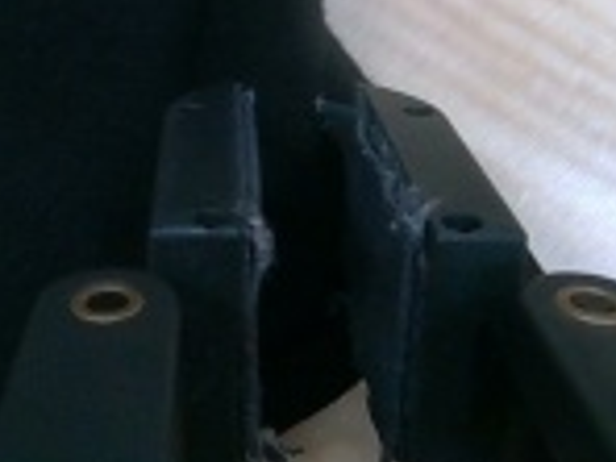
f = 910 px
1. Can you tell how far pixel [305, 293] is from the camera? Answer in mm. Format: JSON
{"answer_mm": 95}
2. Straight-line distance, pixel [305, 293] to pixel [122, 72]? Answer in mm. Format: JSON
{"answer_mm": 32}
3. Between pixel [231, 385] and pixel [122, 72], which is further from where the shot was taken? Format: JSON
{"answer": "pixel [122, 72]"}
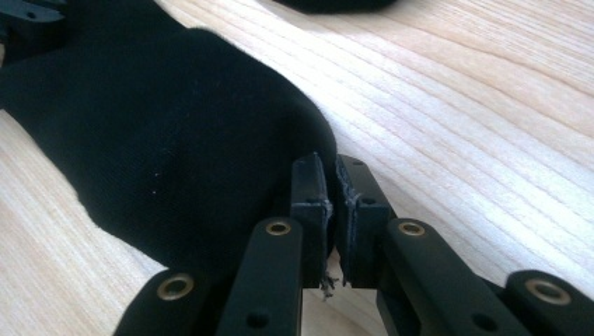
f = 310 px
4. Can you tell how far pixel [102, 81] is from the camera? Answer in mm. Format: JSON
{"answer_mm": 128}
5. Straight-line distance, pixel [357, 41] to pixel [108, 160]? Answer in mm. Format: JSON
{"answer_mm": 110}
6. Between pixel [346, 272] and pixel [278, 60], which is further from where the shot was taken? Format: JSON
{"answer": "pixel [278, 60]"}
